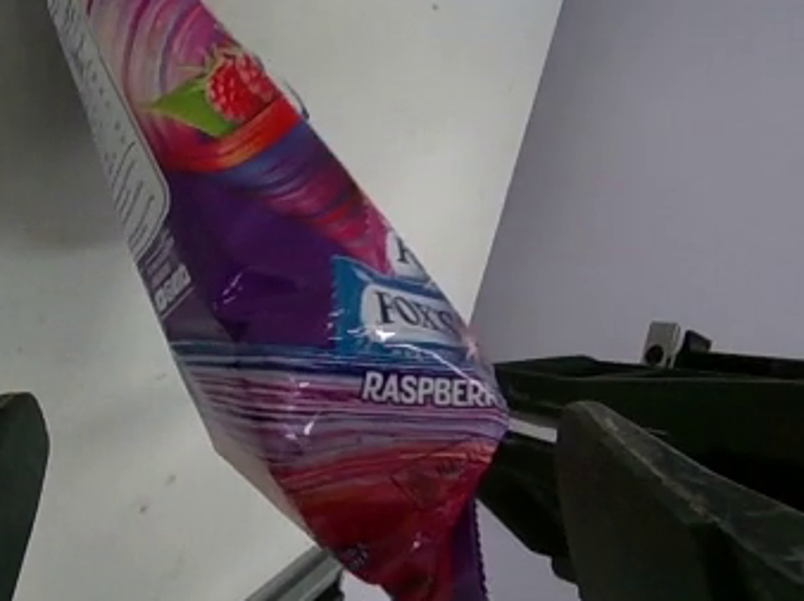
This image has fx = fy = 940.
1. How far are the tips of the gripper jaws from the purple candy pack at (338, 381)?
0.013 metres
